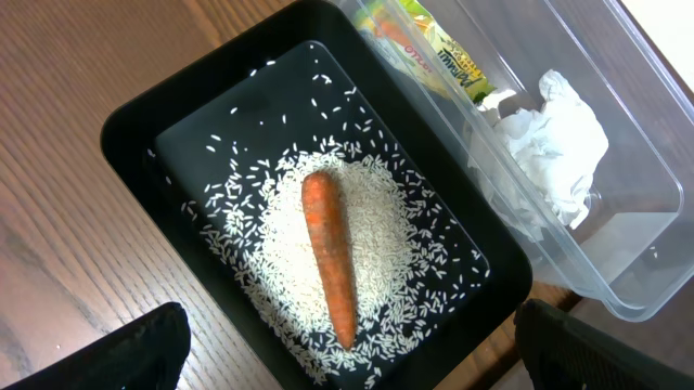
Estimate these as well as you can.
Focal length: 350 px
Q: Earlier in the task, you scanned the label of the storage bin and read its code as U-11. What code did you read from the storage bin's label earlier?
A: U-11
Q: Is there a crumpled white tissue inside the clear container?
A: Yes, a crumpled white tissue is inside the clear container.
Q: Check whether the distance from the camera to pixel 139,181 is below 18in.
A: Yes.
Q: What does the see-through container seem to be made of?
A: It seems to be made of clear plastic.
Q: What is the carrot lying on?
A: The carrot is lying on a pile of white rice grains.
